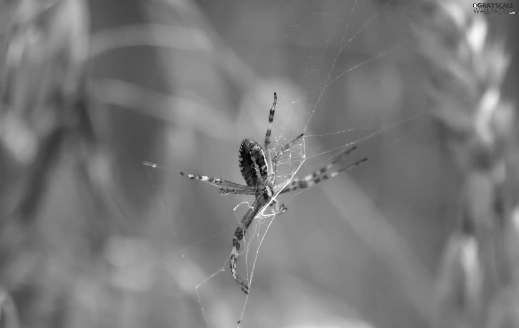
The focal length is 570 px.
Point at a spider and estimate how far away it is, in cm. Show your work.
Location: (266, 182)
Endpoints: (230, 266), (303, 134)
Apparent size = sqrt((303 - 230)**2 + (266 - 134)**2) = 151 px
Real size ~ 3.1 cm
Distance from the camera = focal length * real size / apparent size = 570 * 3.1 / 151 = 11.7 cm
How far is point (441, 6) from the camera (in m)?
0.095
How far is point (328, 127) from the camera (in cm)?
15.7
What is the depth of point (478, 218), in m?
0.093
